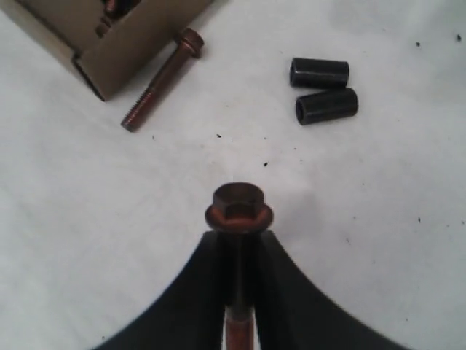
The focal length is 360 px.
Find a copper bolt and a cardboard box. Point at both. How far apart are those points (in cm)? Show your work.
Copper bolt: at (190, 41), depth ≈ 22.2 cm
Cardboard box: at (105, 61), depth ≈ 19.6 cm
Difference across the image ≈ 4.7 cm
Depth difference = 22.2 − 19.6 = 2.6 cm
Distance = √(difference across the image² + depth difference²) = √(4.7² + 2.6²) = 5.4 cm
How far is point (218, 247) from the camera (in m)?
0.101
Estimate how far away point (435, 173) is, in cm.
22.5
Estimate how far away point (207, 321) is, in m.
0.070
